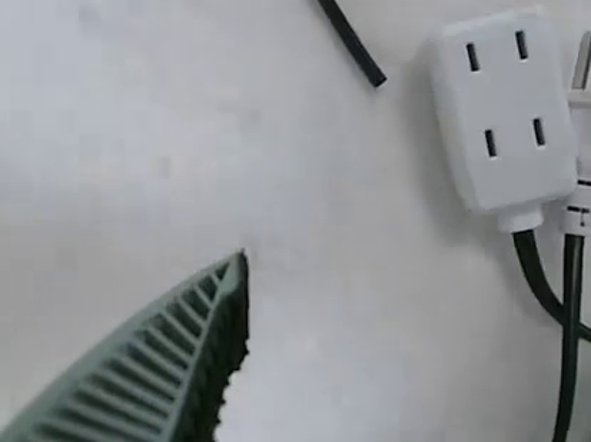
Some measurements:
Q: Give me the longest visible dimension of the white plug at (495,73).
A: Somewhere around 55 millimeters.
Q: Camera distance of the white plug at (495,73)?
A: Close to 159 millimeters.
